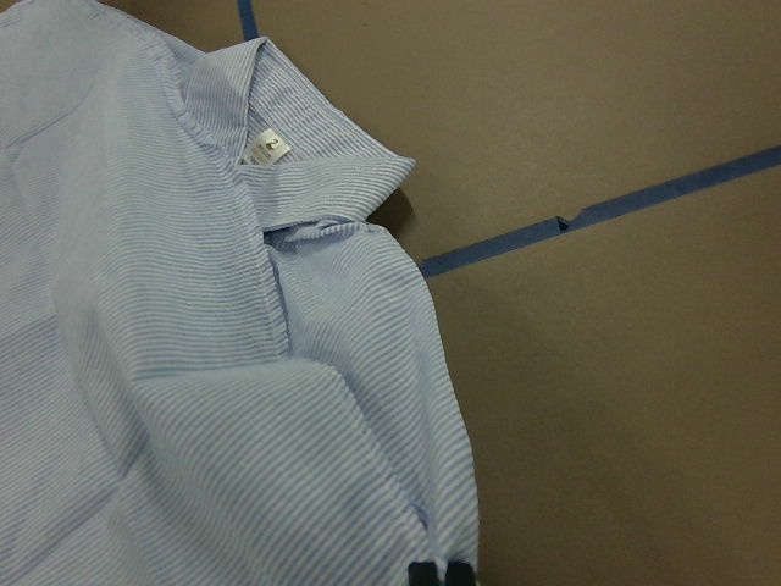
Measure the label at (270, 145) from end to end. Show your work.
True span ≈ 2.2 cm
Edge pixels: (253, 163), (280, 136)
Span in pixels = √((280 − 253)² + (163 − 136)²) = 38 px
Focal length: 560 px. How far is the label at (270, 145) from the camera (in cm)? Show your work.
Distance from the camera = focal length × true span / span in pixels = 560 × 2.2 / 38 = 32.4 cm
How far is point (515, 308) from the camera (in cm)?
25.1
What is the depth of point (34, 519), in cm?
23.6
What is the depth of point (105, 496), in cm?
23.5
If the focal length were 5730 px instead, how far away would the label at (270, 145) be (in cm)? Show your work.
Distance from the camera = focal length × true span / span in pixels = 5730 × 2.2 / 38 = 331.7 cm
